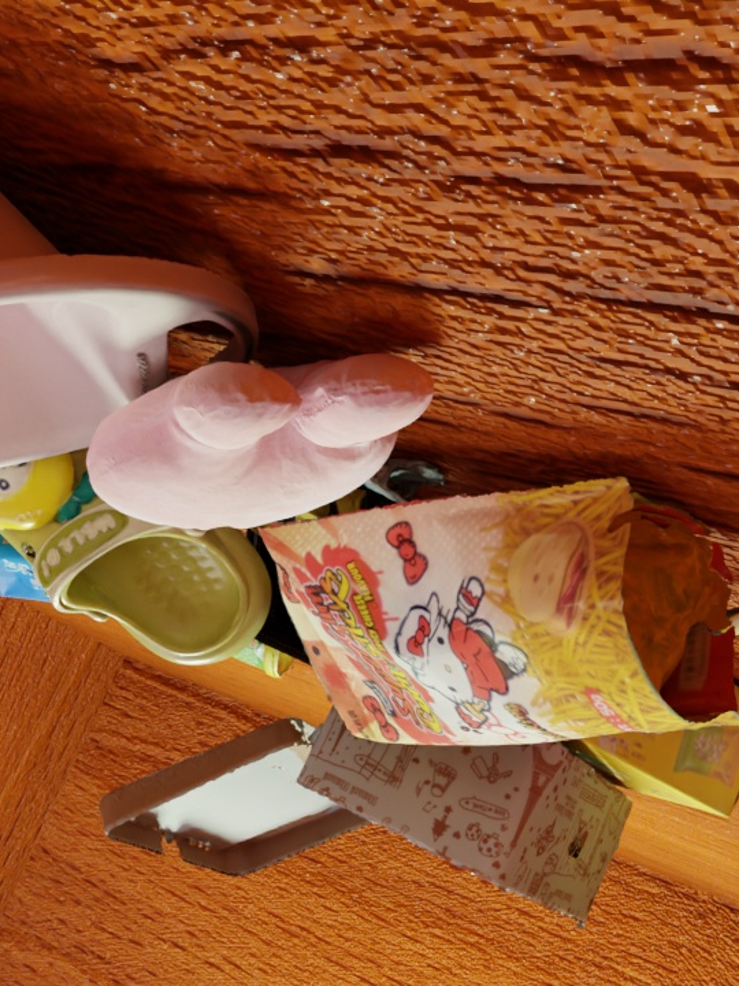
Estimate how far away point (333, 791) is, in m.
0.66
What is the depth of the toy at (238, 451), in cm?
46.6
